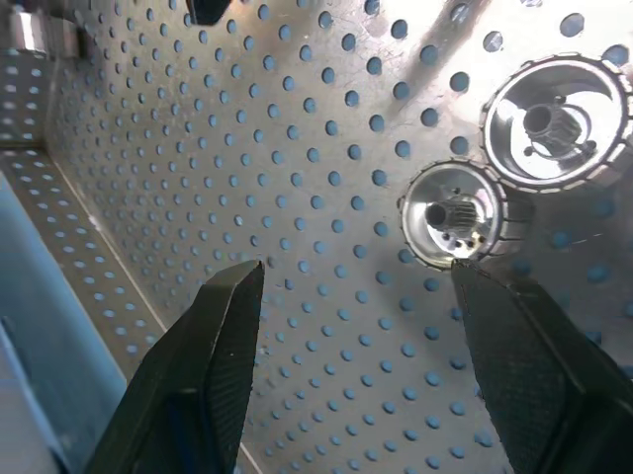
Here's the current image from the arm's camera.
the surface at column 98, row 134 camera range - 27.7 centimetres.
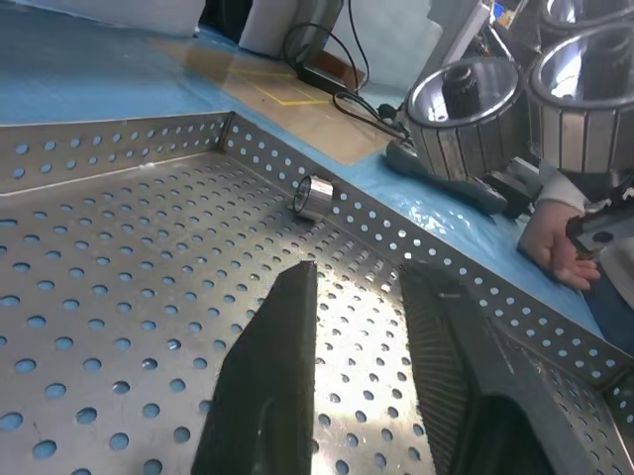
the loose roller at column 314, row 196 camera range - 30.5 centimetres.
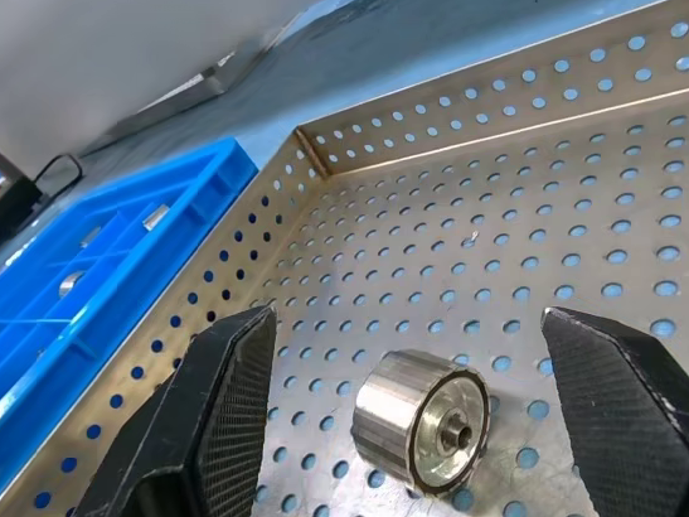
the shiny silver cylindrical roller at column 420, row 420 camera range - 12.9 centimetres.
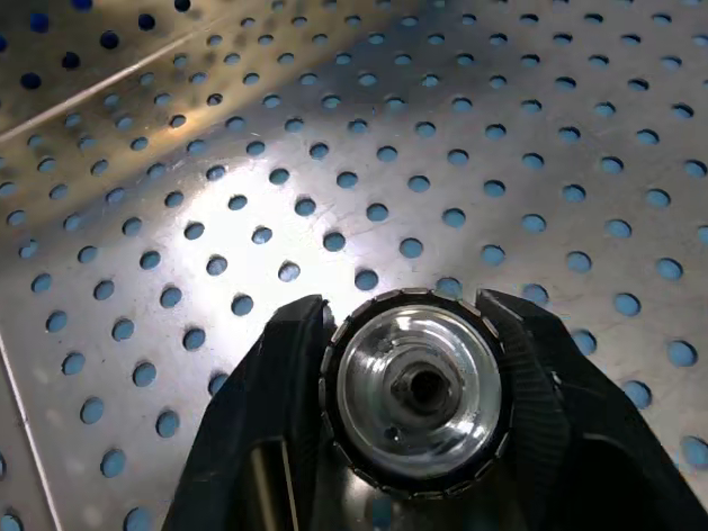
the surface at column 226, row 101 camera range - 15.9 centimetres.
